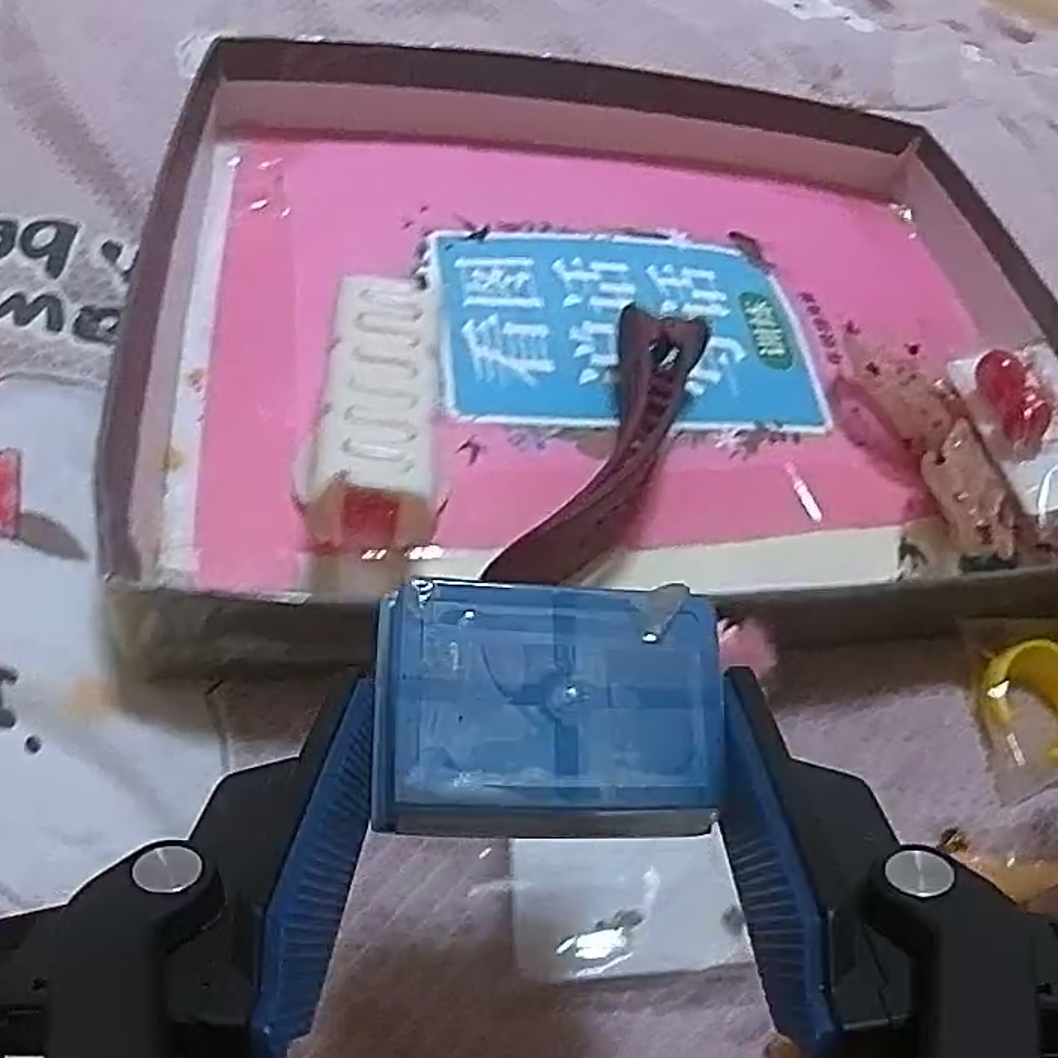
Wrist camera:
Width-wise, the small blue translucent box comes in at 4cm.
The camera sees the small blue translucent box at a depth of 10cm.
